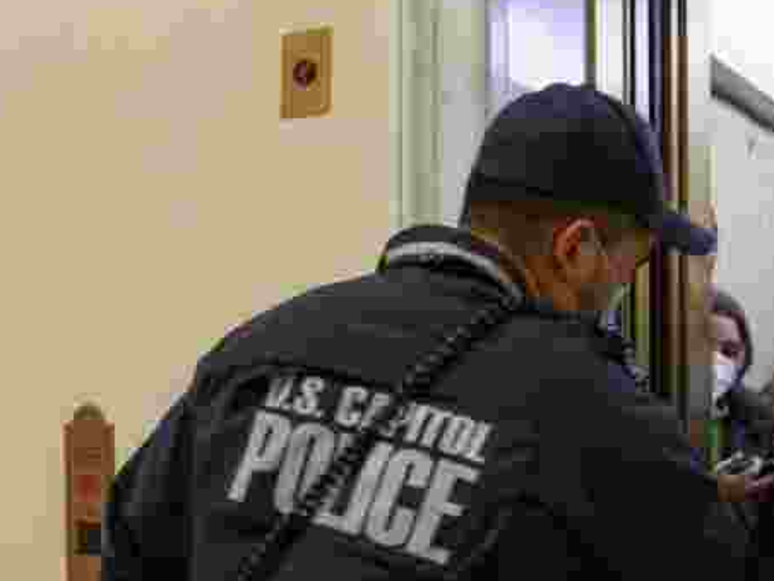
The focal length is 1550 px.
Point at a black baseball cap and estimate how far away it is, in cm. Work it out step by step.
Pixel: (581, 160)
Opposite edges: (490, 125), (713, 230)
Size in pixels = sqrt((713 - 490)**2 + (230 - 125)**2) = 246 px
True size ~ 29.1 cm
Distance = focal length * true size / size in pixels = 1550 * 29.1 / 246 = 183.4 cm
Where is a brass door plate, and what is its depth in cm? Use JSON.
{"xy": [84, 549], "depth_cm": 246.3}
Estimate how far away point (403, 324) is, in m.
1.744
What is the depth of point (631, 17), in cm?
239.1
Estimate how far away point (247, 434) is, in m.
1.776
